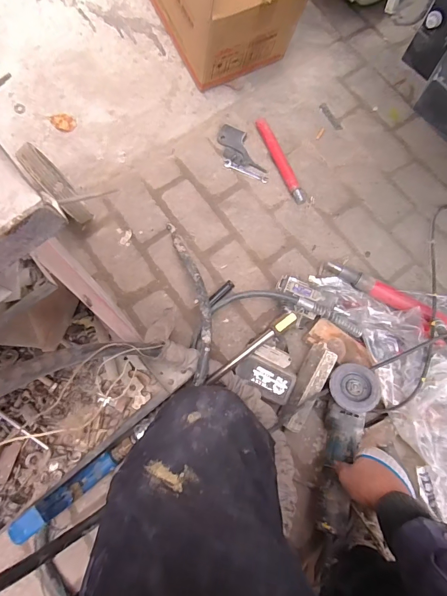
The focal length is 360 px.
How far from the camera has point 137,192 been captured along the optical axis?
33.83 inches

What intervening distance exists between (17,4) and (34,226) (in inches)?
40.65

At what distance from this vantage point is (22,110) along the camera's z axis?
0.853 meters

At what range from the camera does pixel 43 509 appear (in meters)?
0.556

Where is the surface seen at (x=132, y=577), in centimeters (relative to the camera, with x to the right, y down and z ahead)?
(-9.5, 29.3, 37.6)

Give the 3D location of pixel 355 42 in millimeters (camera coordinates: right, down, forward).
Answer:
(372, -722, 1013)

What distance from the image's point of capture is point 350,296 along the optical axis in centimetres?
79.7

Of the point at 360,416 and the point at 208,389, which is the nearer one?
the point at 208,389

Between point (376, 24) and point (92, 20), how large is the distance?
2.547 ft

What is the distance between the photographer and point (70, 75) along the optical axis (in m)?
0.876

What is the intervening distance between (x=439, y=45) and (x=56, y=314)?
66.3 centimetres

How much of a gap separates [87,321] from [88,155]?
1.449 feet

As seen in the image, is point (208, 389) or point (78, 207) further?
point (78, 207)

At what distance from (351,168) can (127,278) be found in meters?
0.608

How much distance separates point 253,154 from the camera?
893 millimetres

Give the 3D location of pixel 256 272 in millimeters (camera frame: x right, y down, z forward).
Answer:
(76, -59, 819)

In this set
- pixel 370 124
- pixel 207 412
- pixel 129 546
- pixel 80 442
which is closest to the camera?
pixel 129 546

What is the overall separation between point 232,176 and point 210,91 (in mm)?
243

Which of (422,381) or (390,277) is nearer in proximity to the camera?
(422,381)

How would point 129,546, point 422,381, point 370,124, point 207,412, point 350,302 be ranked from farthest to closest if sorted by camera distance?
point 370,124 → point 350,302 → point 422,381 → point 207,412 → point 129,546

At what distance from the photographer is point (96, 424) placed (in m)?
0.627

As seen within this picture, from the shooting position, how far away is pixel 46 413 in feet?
2.070

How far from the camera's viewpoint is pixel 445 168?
902 mm
